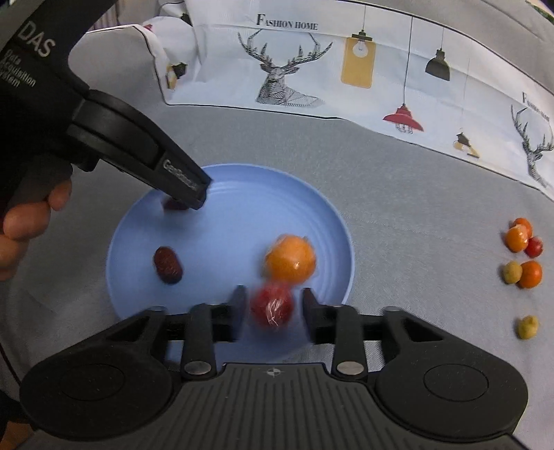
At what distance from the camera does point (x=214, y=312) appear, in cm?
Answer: 9.6 cm
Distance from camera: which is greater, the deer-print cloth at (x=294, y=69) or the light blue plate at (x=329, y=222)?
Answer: the deer-print cloth
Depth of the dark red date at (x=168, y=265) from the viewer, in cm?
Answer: 18.6 cm
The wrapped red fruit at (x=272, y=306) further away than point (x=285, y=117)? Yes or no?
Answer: no
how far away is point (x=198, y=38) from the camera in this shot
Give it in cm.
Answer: 41.0 cm
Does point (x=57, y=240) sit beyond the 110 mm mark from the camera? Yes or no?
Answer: yes
